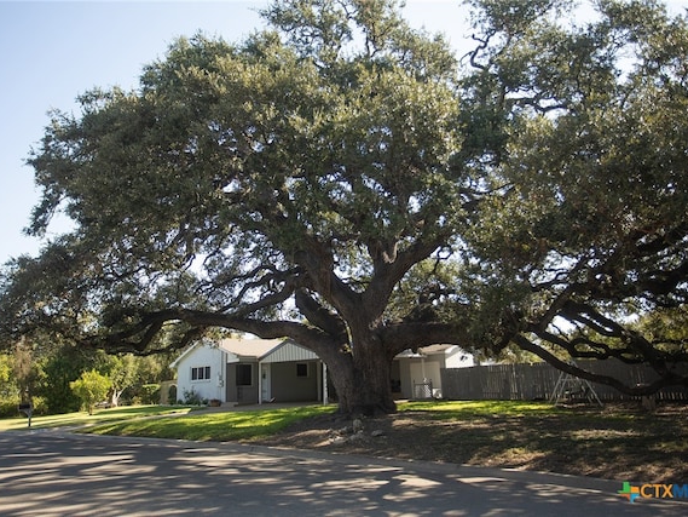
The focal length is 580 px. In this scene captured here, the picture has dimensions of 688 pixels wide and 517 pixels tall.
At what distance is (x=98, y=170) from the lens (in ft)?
41.8

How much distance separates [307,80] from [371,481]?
9.10 m

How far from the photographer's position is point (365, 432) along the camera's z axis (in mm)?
14385

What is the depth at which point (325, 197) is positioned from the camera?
42.1ft

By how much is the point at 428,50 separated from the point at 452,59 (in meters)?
0.85

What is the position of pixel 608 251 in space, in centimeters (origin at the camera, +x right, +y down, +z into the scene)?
(505, -14, 1113)

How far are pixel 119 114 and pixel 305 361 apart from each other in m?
24.2

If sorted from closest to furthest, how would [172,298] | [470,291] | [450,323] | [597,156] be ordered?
[597,156]
[470,291]
[450,323]
[172,298]

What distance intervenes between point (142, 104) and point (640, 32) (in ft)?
38.7

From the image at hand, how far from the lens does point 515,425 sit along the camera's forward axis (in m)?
14.4

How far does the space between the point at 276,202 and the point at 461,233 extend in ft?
14.7

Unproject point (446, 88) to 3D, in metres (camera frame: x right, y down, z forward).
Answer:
(2.51, -4.14, 14.21)

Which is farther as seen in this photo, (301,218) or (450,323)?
(450,323)

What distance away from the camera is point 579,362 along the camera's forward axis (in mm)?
24441

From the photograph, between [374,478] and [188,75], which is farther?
[188,75]

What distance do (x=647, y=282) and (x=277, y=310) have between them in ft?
43.0

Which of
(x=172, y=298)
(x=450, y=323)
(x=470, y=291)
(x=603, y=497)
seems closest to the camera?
(x=603, y=497)

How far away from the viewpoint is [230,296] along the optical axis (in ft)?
67.4

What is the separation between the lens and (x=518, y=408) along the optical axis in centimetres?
2027

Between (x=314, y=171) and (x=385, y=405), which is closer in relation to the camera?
(x=314, y=171)

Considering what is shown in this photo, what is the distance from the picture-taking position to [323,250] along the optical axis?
1503cm

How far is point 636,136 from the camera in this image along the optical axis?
903 centimetres

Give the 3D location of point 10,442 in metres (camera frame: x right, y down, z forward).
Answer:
(-11.04, 6.08, 18.97)
